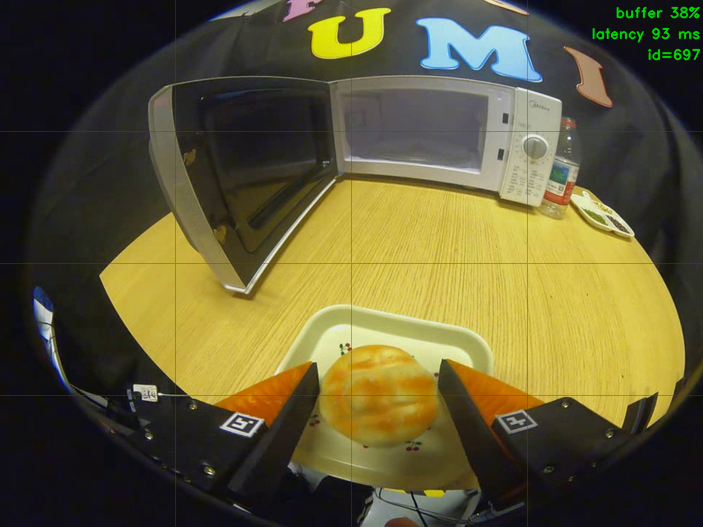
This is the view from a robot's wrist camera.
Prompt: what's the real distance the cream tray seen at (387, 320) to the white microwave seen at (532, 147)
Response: about 34 centimeters

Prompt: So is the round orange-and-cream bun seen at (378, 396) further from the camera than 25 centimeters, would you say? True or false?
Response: false

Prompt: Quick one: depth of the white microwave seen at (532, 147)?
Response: about 23 centimeters

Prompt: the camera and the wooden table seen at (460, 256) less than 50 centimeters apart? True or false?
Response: true

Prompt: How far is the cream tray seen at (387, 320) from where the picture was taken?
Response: about 18 centimeters

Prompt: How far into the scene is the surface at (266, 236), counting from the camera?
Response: about 25 centimeters

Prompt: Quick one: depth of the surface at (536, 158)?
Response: about 24 centimeters

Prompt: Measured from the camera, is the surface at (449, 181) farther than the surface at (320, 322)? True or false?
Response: true

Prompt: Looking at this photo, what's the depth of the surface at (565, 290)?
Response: about 19 centimeters

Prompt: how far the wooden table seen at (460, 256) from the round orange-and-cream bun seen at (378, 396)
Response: about 20 centimeters

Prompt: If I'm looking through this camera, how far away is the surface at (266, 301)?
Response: about 23 centimeters

